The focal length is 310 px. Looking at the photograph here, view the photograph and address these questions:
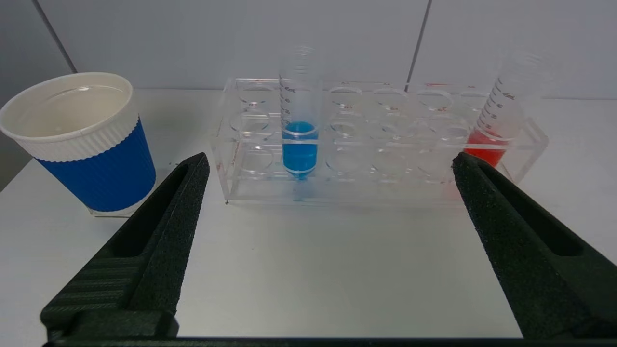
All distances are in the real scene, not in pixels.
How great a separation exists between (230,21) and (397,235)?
0.27 m

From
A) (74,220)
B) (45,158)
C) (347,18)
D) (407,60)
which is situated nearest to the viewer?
(45,158)

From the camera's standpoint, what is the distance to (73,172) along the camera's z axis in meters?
0.21

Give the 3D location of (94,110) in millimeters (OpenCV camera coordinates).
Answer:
(-165, -47, 241)

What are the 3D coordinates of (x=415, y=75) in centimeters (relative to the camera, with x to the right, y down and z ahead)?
(13.3, -11.5, 37.2)

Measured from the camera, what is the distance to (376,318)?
0.21 m

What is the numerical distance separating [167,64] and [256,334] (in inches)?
12.48

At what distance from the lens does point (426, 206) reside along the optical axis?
0.912 ft

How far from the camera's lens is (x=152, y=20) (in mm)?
331

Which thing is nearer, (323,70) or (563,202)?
(563,202)

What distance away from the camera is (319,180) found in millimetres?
291

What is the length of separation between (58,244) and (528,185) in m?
0.42

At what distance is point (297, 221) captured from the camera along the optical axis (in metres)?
0.27

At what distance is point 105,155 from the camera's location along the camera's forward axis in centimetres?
21.4

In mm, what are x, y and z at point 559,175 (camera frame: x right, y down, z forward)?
(257, 4, 311)

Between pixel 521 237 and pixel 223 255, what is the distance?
20.6 centimetres

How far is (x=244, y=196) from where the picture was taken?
28.1 centimetres

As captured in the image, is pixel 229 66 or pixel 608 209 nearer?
pixel 608 209

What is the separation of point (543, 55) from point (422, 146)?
22.0 centimetres

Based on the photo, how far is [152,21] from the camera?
332 millimetres

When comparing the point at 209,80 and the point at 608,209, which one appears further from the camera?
the point at 209,80

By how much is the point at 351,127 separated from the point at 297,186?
8.4 cm

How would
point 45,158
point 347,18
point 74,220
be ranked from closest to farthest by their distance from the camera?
point 45,158
point 74,220
point 347,18
